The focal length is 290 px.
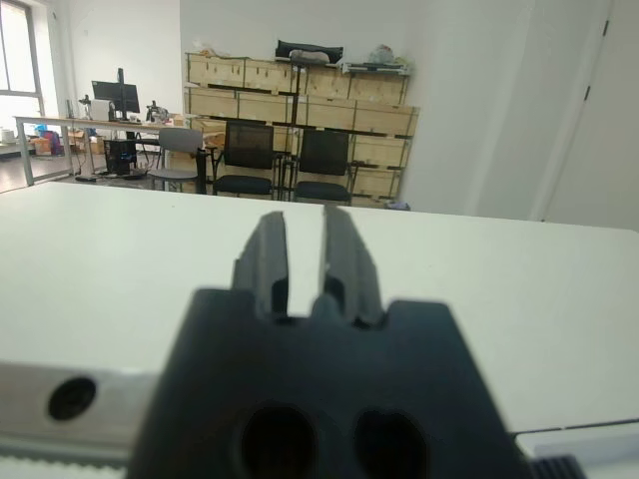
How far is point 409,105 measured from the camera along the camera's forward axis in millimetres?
2655

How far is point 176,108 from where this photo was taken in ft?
12.70

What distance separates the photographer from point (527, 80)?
1.86m

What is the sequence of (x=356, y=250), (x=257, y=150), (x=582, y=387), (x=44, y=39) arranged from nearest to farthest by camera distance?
(x=356, y=250), (x=582, y=387), (x=257, y=150), (x=44, y=39)

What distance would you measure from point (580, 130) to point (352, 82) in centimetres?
172.0

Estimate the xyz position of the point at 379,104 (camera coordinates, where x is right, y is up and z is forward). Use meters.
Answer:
(0.711, 1.250, 2.689)

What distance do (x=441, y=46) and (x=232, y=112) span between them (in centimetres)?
183.8

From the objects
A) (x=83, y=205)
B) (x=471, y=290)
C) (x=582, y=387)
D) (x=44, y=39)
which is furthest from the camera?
(x=44, y=39)

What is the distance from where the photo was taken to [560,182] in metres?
1.93

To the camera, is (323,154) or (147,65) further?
(147,65)

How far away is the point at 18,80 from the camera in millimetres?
3530

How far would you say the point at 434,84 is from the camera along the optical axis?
231.0 cm

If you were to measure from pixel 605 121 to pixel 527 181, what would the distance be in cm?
51.7

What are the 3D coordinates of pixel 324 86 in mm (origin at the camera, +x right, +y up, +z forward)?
(213, 1431, 2722)

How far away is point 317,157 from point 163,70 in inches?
100.40

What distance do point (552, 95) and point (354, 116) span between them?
1.43 meters

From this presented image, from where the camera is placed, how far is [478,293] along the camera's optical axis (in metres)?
0.35

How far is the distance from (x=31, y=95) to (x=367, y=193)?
4415 millimetres

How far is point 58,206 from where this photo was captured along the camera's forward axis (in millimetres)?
495

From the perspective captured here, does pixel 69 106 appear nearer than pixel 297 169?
No

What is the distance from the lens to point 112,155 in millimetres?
3291

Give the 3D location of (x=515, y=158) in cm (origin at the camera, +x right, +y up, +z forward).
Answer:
(146.4, 56.8, 201.0)

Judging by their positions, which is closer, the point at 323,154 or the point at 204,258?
the point at 204,258
